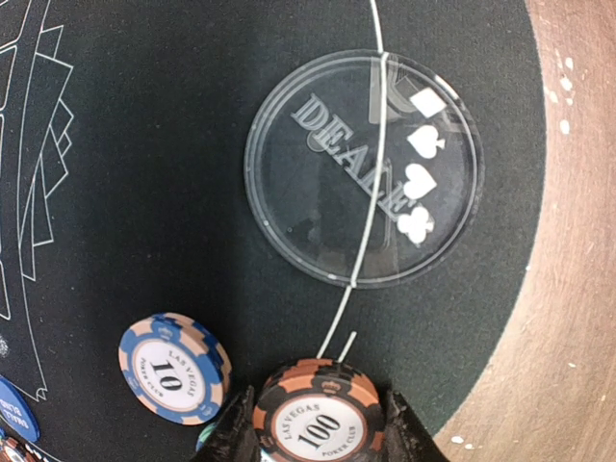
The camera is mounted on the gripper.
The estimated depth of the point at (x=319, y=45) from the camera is 3 in.
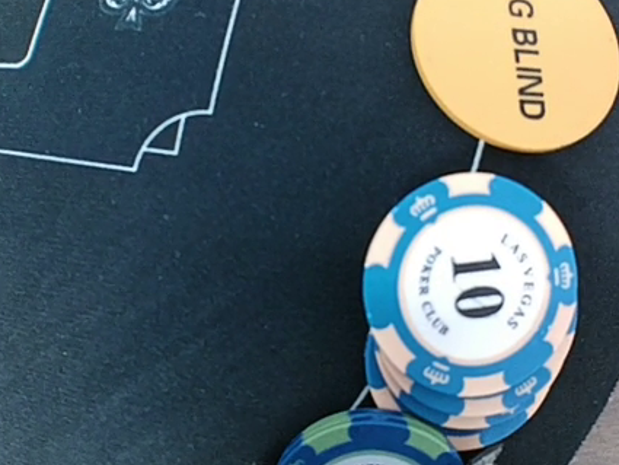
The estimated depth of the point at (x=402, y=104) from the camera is 4 in.
